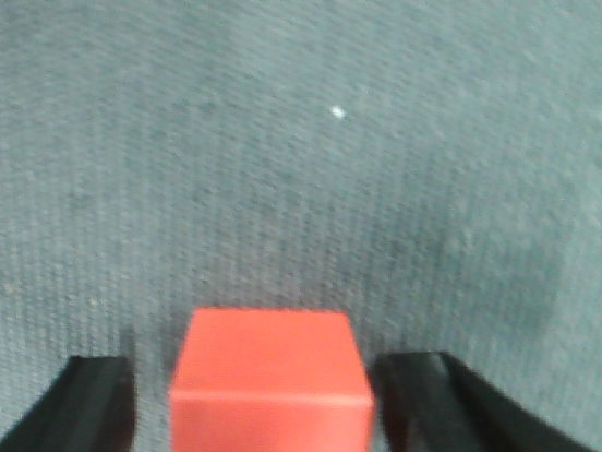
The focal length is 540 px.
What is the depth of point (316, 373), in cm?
9.6
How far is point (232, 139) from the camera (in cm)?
11.0
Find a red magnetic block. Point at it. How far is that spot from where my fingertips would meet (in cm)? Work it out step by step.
Where the fingertips would meet: at (253, 378), depth ≈ 12.0 cm
Red magnetic block: at (273, 401), depth ≈ 8.9 cm
Ahead = object depth - fingertip depth = 8.9 - 12.0 = -3.1 cm
Right of the fingertips ≈ 0.3 cm
Down from the fingertips ≈ -0.4 cm
Straight-line distance = sqrt(ahead^2 + right^2 + down^2) = sqrt((-3.1)^2 + 0.3^2 + (-0.4)^2) = 3.1 cm
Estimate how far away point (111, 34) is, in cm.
10.4
